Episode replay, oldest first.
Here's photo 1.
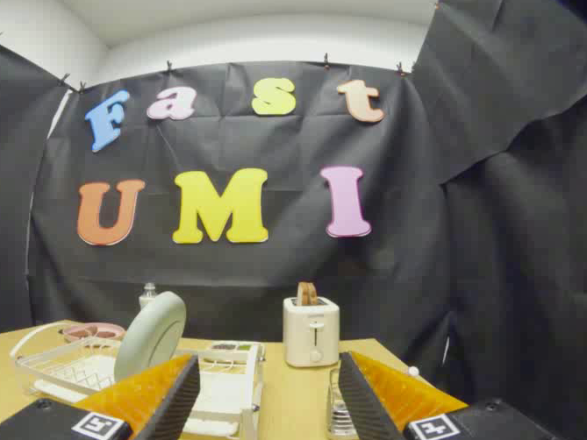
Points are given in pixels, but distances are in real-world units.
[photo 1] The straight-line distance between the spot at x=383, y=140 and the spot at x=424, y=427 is 48.6 inches.
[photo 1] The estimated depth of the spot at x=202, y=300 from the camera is 35.6 inches.
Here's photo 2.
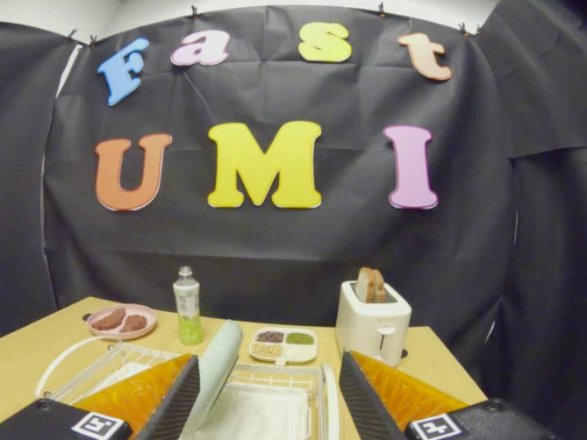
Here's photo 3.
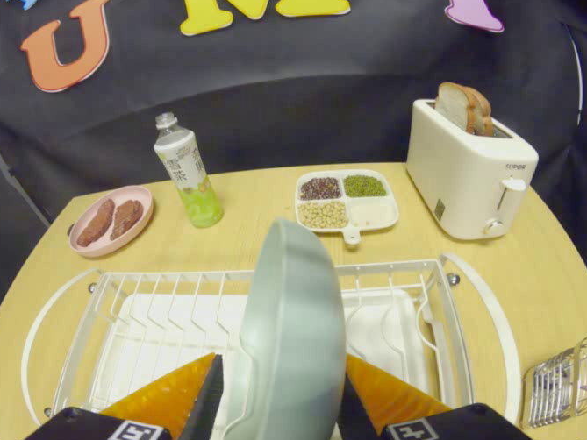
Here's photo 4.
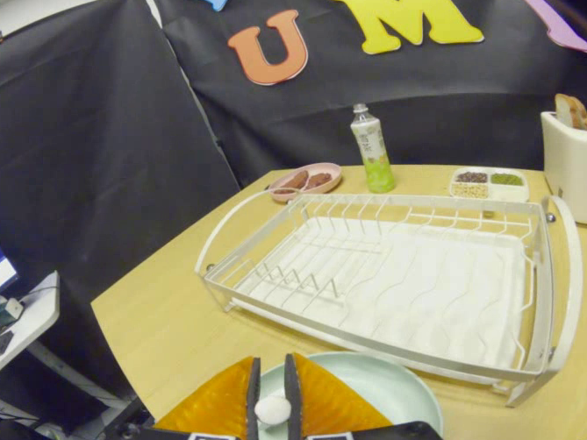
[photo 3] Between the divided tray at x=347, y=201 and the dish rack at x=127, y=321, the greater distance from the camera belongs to the divided tray.
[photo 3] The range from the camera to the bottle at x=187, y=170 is 15.6 inches.
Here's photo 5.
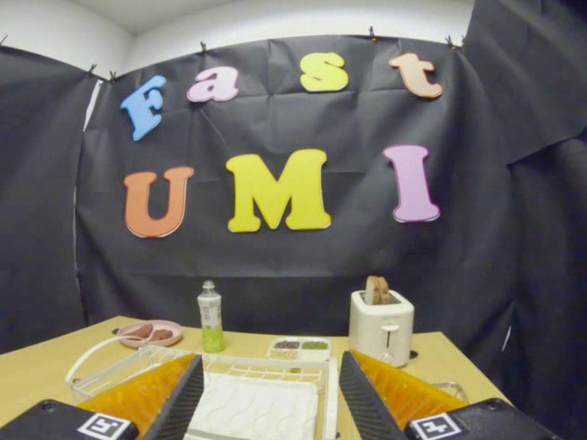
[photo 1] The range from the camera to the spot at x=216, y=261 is 37.7 inches.
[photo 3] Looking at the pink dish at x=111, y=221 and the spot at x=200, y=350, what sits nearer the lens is the spot at x=200, y=350.
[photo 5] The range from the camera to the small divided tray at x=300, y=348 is 26.1 inches.
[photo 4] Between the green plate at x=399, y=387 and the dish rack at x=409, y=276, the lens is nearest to the green plate.
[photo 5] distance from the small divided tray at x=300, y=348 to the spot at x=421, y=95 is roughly 46.4 inches
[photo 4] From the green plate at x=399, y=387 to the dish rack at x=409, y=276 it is 7.0 inches.
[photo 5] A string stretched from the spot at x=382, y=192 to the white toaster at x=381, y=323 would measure 22.1 inches.
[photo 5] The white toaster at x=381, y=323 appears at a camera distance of 21.0 inches.
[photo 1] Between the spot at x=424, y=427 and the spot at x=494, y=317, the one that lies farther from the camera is the spot at x=494, y=317.
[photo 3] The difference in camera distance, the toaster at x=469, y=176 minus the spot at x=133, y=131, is -10.7 inches.
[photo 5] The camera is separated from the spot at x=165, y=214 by 38.4 inches.
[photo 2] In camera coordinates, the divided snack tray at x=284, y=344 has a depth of 23.9 inches.
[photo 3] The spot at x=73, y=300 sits 14.0 inches from the camera.
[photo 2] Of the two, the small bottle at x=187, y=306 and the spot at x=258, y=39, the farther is the spot at x=258, y=39.
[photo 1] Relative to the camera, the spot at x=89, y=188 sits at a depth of 37.1 inches.
